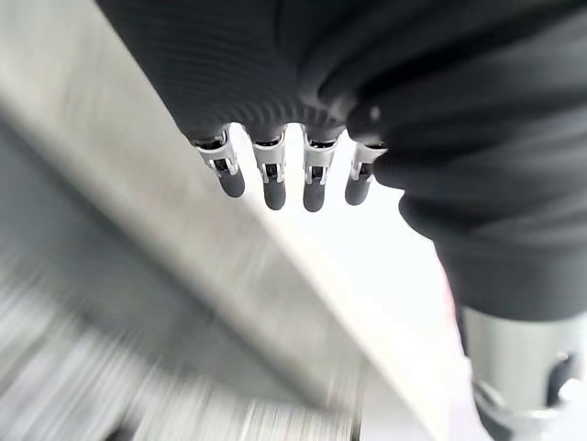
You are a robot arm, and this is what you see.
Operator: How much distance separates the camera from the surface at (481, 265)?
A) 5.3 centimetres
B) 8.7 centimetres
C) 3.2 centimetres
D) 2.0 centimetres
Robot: B) 8.7 centimetres
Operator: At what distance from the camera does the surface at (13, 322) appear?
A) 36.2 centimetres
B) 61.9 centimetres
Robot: B) 61.9 centimetres
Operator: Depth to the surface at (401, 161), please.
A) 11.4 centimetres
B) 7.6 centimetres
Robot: B) 7.6 centimetres
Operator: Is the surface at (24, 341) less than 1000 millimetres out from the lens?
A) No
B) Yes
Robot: B) Yes
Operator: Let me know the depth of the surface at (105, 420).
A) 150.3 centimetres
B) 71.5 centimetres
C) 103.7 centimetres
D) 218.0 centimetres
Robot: B) 71.5 centimetres
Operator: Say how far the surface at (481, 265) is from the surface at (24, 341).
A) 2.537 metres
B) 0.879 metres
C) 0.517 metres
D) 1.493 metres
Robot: B) 0.879 metres
